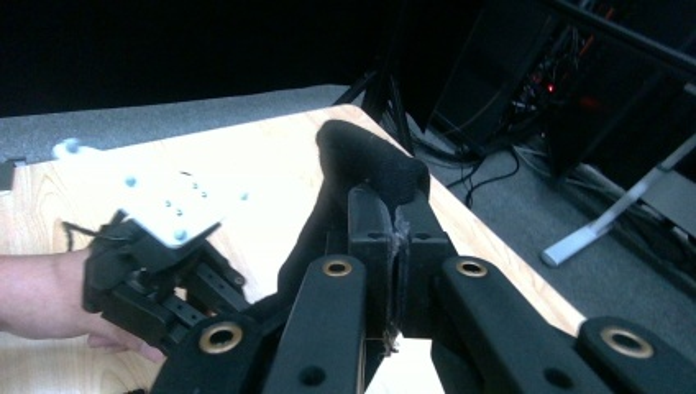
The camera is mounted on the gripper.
Q: How far off is the spot at pixel column 606, row 79 from whoever took this picture? Tell me briefly.
A: Maybe 145 cm.
Q: What distance is the spot at pixel column 224, row 86 from the camera at? Tell me briefly.
A: Around 139 cm.
Q: Which one is closer to the lens, the spot at pixel column 58, row 128 or the spot at pixel column 74, row 293, in this image? Tell me briefly.
A: The spot at pixel column 74, row 293.
Q: Does the camera see the spot at pixel column 41, row 79 from a shorter distance than the spot at pixel column 516, row 110?
A: yes
Q: What's the z-distance of the spot at pixel column 552, row 109 from the camera? Answer in a sentence.
A: The spot at pixel column 552, row 109 sits about 177 cm away.
